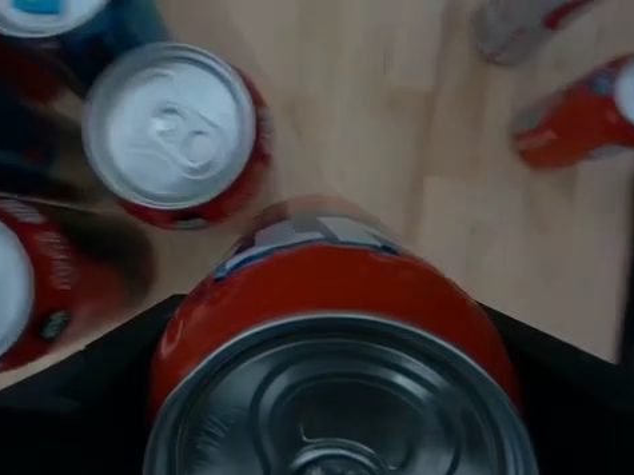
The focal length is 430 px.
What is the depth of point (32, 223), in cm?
14.9
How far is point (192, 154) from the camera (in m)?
0.140
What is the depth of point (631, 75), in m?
0.283
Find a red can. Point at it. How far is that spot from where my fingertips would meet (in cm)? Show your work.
Where the fingertips would meet: at (316, 319), depth ≈ 11.0 cm
Red can: at (334, 350), depth ≈ 6.3 cm
Forward = object depth − fingertip depth = 6.3 − 11.0 = -4.7 cm
Right of the fingertips ≈ -0.2 cm
Down from the fingertips ≈ -0.4 cm
Total distance = √(forward² + right² + down²) = √((-4.7)² + (-0.2)² + (-0.4)²) = 4.7 cm
